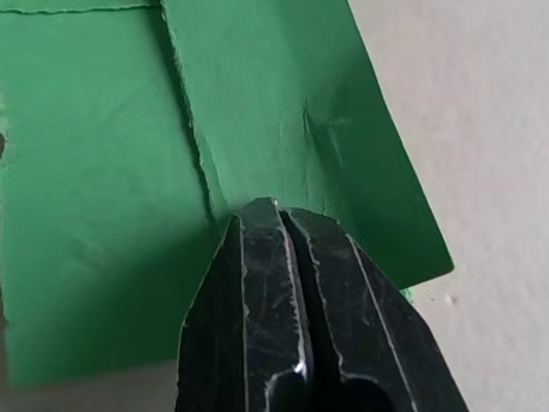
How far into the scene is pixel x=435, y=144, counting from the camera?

111 millimeters.

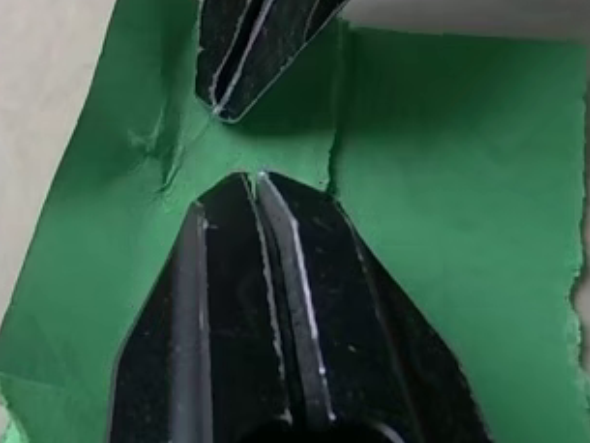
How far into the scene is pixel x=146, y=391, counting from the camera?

62 millimeters.

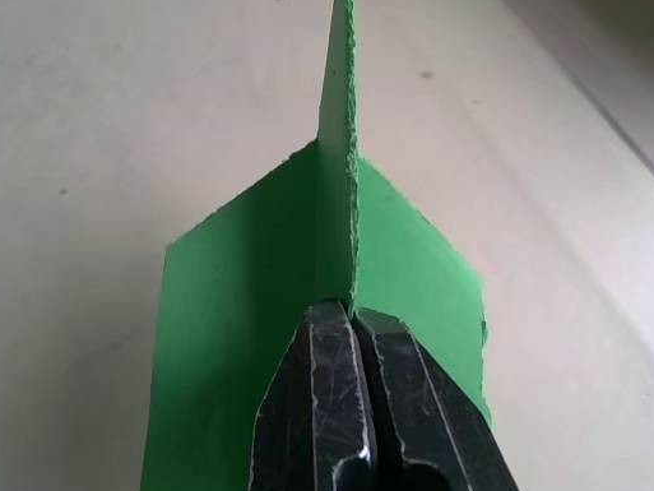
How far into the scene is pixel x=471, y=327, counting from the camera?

172 millimeters.

